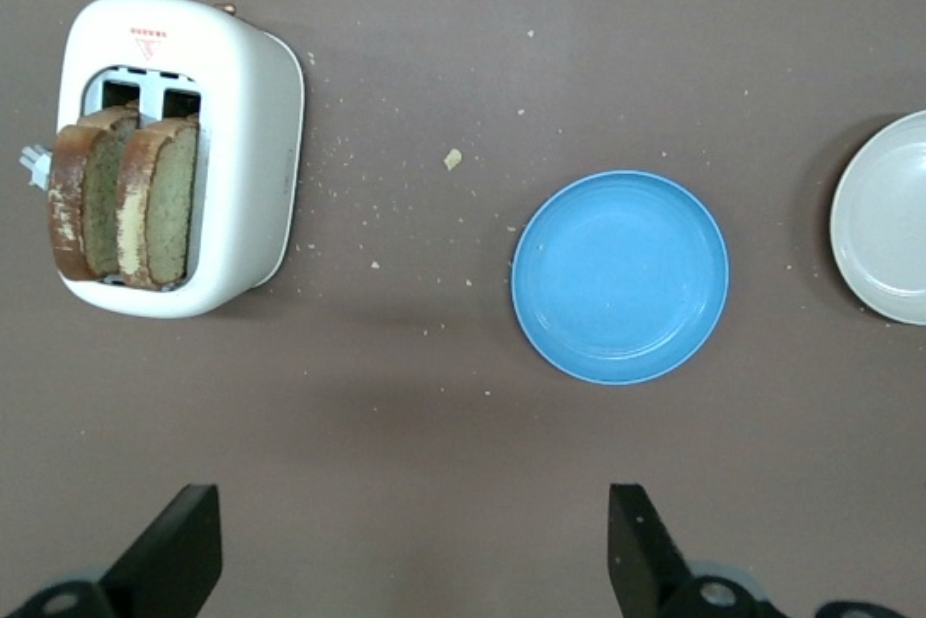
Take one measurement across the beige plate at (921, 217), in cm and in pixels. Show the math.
Real size ~ 19.4 cm
Edges: (913, 113), (913, 324)
Size in pixels = 324 - 113 = 211 px
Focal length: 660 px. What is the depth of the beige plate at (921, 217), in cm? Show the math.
Depth = focal length * real size / size in pixels = 660 * 19.4 / 211 = 60.7 cm
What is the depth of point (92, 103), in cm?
44.5
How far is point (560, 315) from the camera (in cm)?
62.4
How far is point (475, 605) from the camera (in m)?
0.678
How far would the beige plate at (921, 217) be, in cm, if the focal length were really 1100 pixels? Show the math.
Depth = focal length * real size / size in pixels = 1100 * 19.4 / 211 = 101.1 cm
